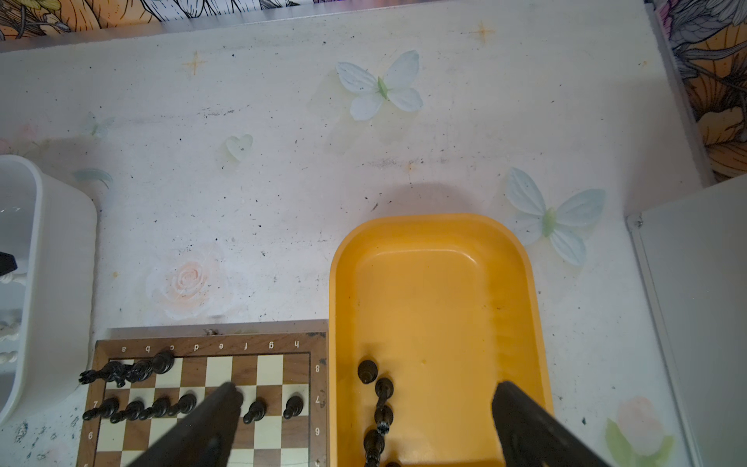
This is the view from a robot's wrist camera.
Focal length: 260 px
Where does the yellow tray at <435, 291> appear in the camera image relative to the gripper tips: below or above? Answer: The yellow tray at <435, 291> appears above the gripper tips in the camera image.
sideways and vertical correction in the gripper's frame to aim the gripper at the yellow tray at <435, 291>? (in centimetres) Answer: Move the gripper 7.4 centimetres to the right and 7.3 centimetres down.
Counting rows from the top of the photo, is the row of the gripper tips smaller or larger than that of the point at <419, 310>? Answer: The row number is larger for the gripper tips.
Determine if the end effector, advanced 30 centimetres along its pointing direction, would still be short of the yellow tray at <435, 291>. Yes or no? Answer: no
